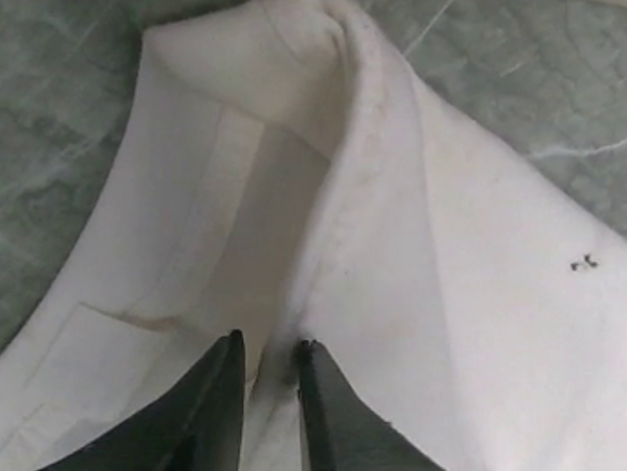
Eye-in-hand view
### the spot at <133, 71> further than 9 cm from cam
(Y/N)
Y

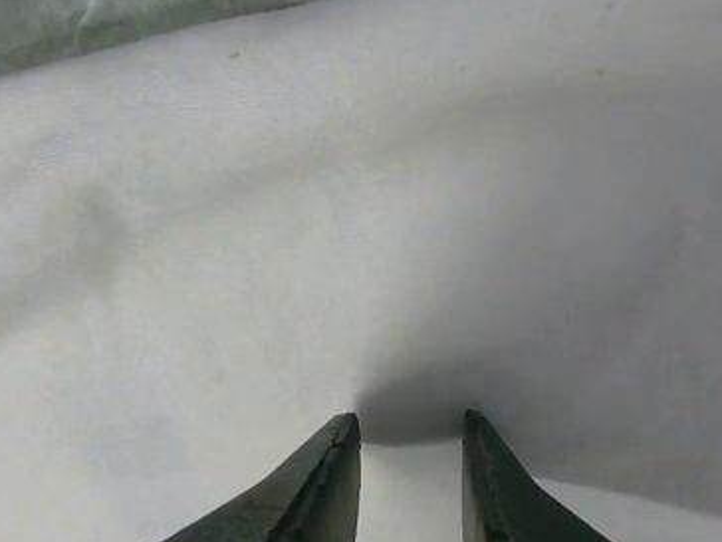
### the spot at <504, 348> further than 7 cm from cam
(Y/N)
Y

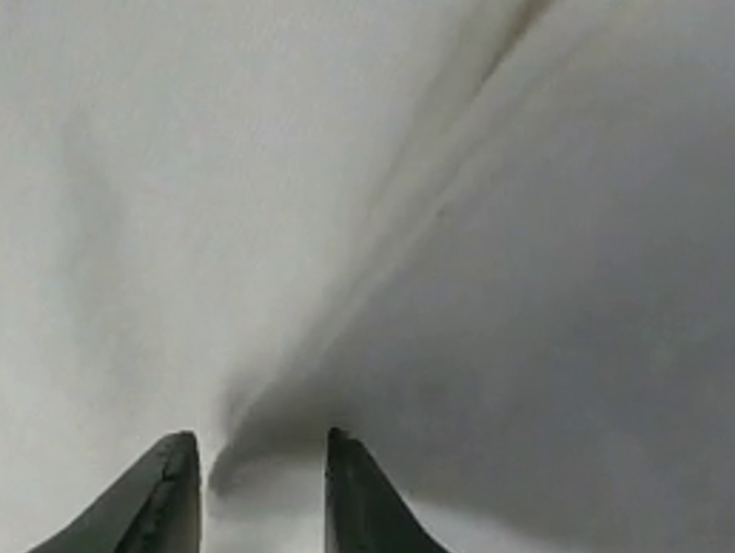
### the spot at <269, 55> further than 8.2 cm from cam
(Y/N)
Y

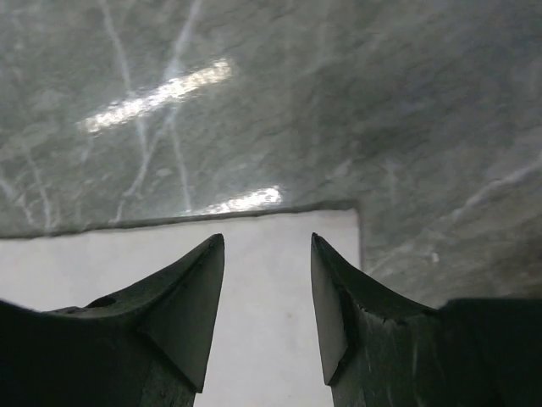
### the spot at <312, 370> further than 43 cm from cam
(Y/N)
N

